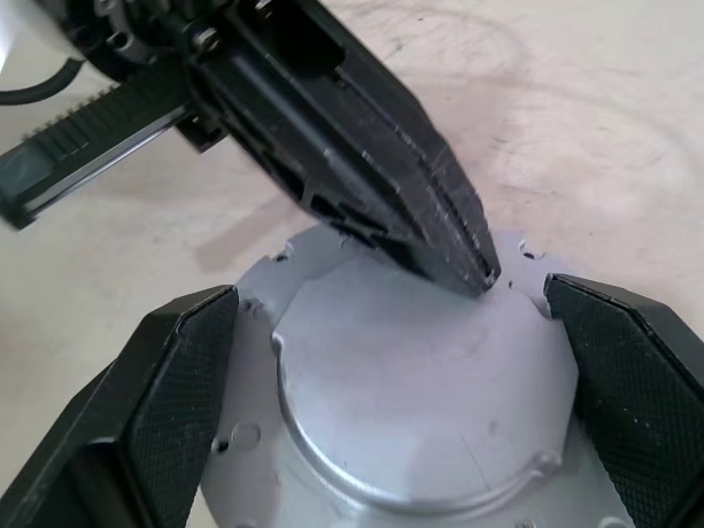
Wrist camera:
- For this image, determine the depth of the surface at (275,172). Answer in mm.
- 95 millimetres
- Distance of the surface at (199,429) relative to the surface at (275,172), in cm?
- 5.2 centimetres
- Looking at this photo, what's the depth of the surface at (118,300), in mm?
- 134 millimetres
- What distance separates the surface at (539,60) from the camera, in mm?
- 189 millimetres
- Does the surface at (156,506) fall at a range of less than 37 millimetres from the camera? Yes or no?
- no
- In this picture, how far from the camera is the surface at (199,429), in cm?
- 7.3 centimetres
